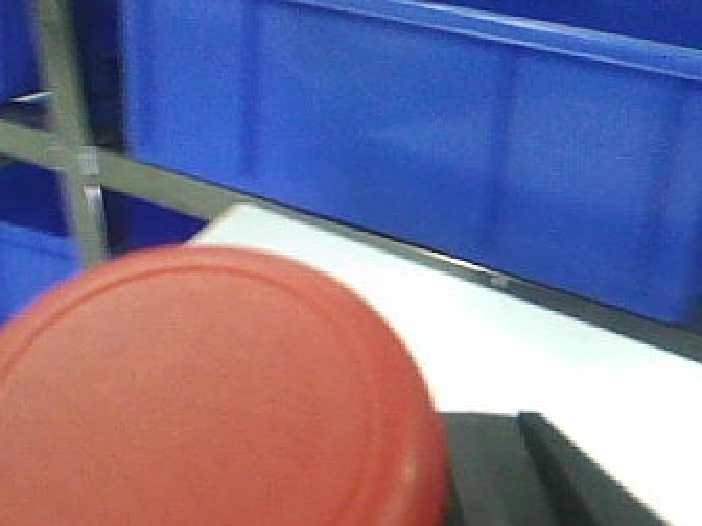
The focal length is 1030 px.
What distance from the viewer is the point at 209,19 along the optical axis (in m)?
0.745

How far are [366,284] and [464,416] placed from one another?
0.511 m

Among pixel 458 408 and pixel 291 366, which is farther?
pixel 458 408

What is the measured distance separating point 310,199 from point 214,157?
0.090m

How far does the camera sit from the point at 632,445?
54.3 cm

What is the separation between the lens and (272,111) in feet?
2.476

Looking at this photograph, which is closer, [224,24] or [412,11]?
[412,11]

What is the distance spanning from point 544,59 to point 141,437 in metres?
0.590

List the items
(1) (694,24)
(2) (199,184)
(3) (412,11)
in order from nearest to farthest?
(3) (412,11) < (2) (199,184) < (1) (694,24)

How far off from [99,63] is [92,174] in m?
0.097

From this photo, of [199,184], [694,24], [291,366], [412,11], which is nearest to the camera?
[291,366]

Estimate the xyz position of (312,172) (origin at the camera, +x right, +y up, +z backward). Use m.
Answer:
(-0.029, 0.068, -0.760)

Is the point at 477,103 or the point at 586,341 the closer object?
the point at 586,341

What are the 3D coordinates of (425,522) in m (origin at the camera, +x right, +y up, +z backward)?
(0.005, -0.019, -0.079)

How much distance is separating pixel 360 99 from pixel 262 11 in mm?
95

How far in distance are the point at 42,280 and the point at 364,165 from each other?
627mm

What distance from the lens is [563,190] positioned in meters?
0.670

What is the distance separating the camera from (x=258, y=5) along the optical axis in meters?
0.720

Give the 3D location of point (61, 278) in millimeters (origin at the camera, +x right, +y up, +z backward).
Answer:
(-346, -19, -1210)

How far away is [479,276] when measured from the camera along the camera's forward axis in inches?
28.01

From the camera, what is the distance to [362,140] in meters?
0.726

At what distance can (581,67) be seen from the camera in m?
0.630

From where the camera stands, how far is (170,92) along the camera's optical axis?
0.796 m
